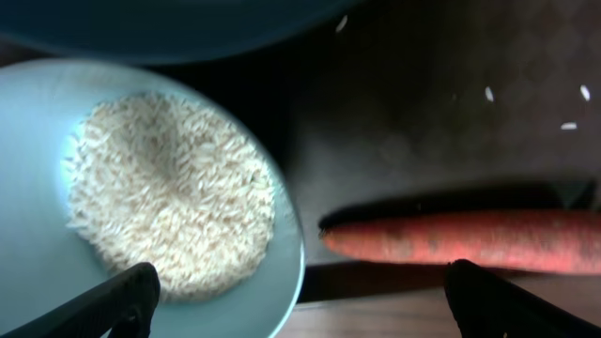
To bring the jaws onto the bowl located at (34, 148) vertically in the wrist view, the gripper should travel 2.8 centimeters up.
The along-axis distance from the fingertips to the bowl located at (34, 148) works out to 3.7 centimeters.
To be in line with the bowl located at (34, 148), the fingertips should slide 10.3 centimeters left.
